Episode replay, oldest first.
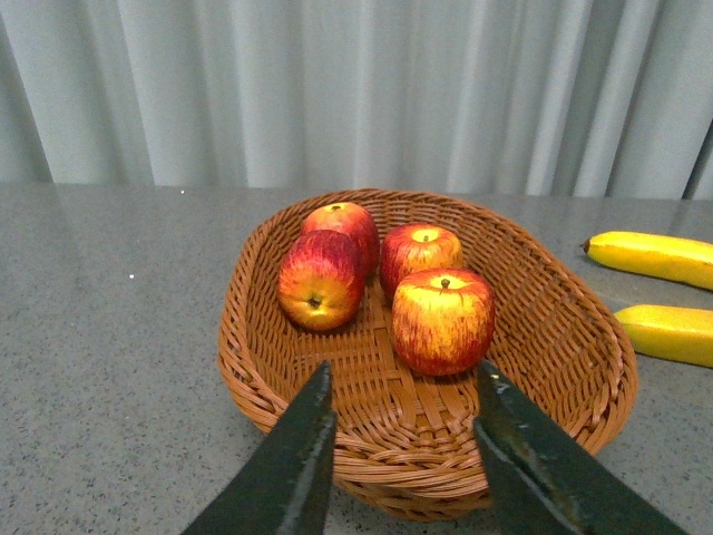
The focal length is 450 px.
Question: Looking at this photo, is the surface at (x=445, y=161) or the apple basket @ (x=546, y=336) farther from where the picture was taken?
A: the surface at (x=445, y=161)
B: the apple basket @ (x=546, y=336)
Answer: A

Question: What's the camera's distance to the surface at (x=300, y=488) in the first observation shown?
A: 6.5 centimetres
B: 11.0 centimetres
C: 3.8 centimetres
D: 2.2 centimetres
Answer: A

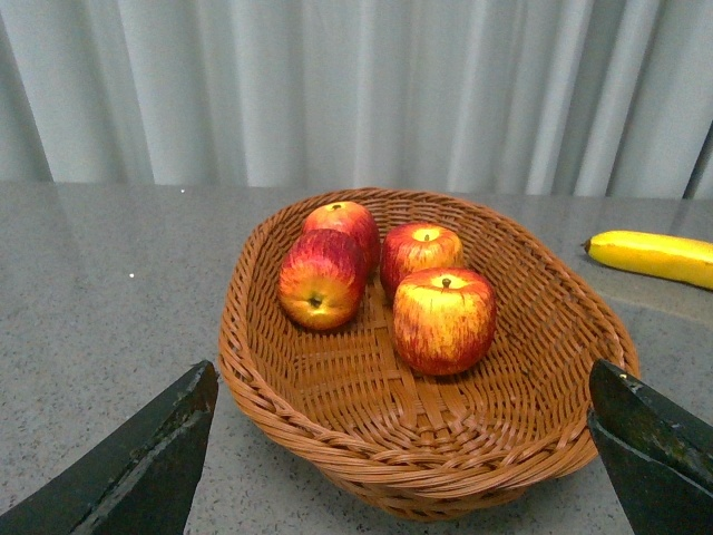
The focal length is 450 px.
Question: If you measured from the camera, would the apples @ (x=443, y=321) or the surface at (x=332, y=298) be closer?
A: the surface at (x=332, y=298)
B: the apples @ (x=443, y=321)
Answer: B

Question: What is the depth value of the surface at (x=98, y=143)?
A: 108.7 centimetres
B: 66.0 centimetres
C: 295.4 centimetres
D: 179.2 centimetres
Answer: B

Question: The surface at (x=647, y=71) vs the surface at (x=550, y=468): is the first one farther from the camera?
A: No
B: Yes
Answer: B

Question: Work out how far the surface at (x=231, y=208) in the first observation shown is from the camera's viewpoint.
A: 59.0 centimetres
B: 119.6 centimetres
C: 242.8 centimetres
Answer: A

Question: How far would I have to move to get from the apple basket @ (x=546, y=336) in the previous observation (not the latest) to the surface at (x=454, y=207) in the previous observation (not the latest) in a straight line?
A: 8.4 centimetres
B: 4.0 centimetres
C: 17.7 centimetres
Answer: C

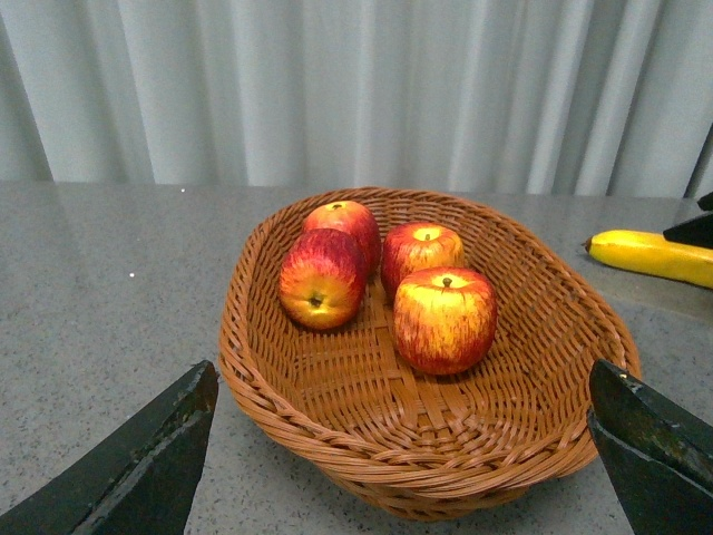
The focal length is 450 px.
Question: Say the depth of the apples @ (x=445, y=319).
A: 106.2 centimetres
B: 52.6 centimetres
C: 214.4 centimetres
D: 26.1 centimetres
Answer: D

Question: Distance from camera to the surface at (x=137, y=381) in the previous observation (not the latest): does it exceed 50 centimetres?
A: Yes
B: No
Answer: B

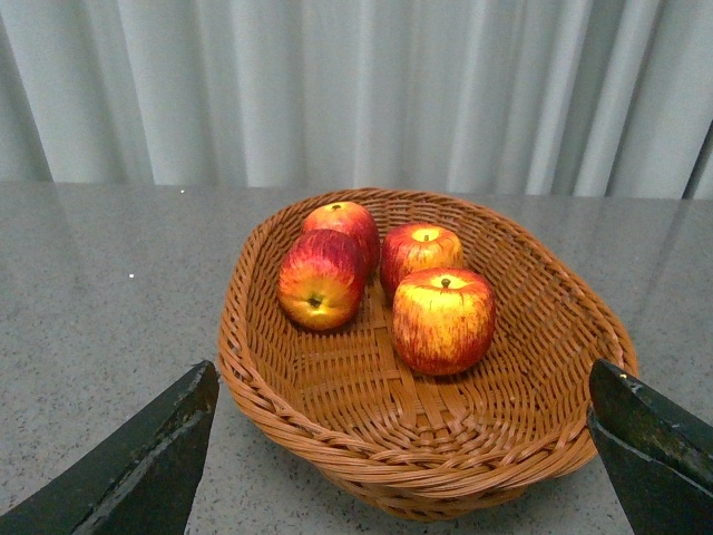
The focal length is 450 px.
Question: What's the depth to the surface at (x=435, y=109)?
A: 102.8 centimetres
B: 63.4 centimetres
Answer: B

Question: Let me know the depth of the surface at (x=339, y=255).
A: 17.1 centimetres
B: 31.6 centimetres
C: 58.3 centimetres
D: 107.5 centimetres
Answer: B

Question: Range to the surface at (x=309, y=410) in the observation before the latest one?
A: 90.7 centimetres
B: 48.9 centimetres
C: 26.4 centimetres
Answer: C

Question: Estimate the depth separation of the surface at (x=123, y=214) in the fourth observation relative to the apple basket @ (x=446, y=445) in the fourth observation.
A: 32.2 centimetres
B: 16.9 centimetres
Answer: A

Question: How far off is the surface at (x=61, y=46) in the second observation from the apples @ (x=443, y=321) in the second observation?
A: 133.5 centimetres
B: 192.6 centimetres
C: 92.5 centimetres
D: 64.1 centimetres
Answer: D

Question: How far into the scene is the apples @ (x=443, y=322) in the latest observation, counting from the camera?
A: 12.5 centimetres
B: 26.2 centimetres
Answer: B

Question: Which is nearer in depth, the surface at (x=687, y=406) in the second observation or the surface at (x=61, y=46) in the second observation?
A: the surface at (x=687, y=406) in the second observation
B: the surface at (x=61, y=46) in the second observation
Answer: A

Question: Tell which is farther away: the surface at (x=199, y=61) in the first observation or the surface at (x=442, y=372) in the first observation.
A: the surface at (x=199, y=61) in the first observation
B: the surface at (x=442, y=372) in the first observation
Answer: A

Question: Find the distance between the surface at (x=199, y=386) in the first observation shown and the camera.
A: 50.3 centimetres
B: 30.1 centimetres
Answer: B

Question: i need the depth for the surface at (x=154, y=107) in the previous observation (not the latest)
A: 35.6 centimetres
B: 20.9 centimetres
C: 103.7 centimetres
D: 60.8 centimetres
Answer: D

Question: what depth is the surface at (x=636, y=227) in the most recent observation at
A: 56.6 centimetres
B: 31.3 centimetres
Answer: A

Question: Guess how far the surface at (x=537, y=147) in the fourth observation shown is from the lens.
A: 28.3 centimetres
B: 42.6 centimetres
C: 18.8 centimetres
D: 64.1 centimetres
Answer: D

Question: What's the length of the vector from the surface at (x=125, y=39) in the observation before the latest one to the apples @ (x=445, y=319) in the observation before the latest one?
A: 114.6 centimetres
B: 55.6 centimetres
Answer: B

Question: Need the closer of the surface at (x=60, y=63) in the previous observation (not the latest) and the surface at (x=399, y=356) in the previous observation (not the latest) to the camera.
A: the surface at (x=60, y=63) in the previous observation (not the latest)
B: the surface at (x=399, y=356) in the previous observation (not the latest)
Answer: B

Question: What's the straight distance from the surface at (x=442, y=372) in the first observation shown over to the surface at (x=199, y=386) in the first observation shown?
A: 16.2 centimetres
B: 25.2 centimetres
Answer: A

